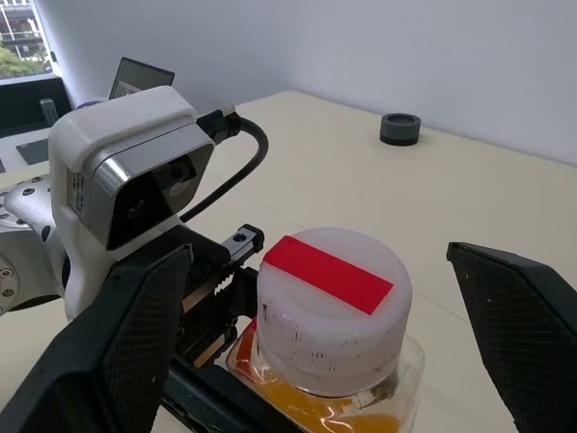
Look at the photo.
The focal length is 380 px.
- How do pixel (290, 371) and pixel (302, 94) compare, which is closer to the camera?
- The closer one is pixel (290, 371).
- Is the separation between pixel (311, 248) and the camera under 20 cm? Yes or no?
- Yes
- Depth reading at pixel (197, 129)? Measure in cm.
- Somewhere near 12.6 cm.
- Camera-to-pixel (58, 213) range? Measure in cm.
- Estimated at 12.7 cm.
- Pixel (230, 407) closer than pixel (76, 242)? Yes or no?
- Yes
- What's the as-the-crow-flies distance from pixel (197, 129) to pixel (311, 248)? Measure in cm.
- Approximately 5.7 cm.
